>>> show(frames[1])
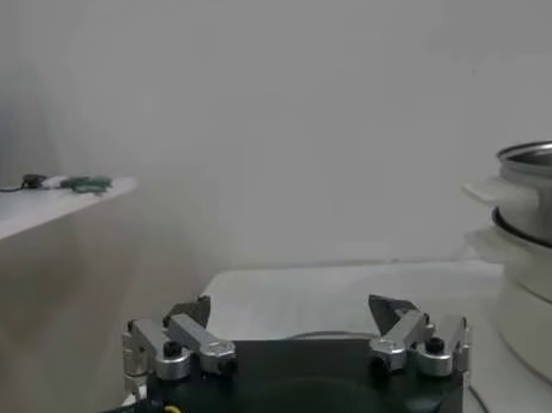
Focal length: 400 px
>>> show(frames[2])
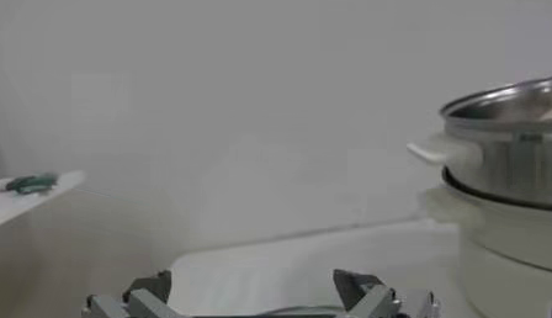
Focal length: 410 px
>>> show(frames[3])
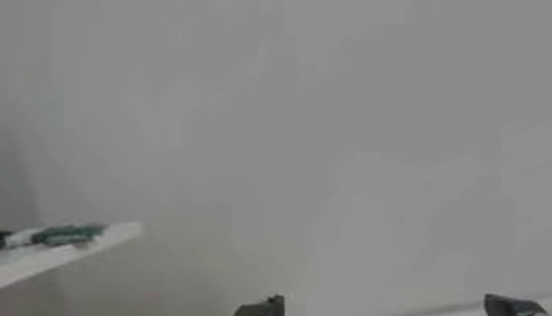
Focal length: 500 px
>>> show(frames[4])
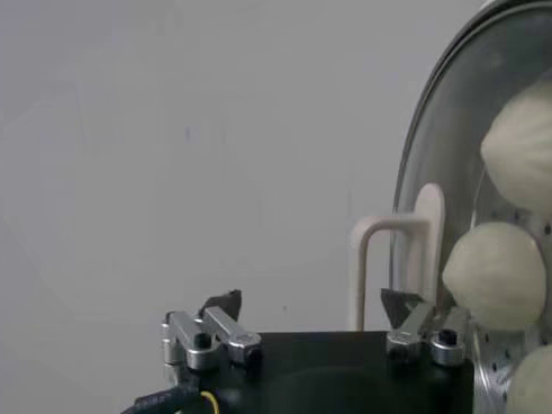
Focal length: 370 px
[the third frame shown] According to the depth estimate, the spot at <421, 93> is 25.4 in from the camera.
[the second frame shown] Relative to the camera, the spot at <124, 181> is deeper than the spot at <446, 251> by 5.9 in.
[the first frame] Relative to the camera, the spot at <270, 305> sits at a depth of 24.2 in.
